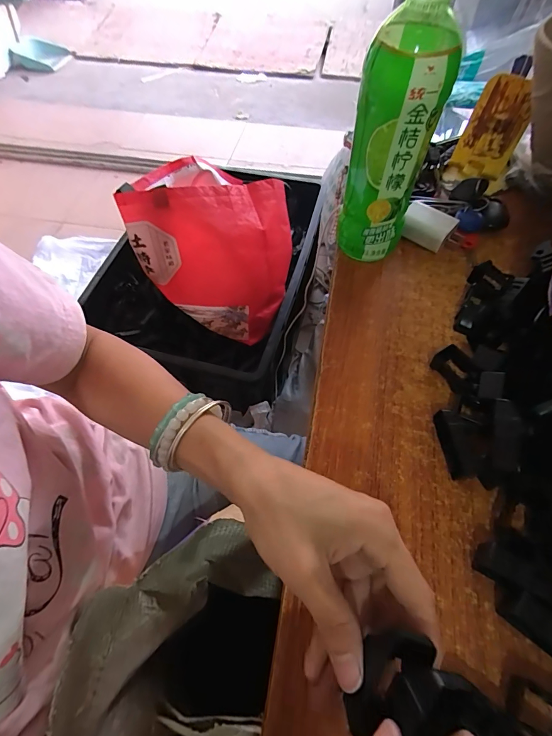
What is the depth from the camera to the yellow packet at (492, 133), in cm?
40.1
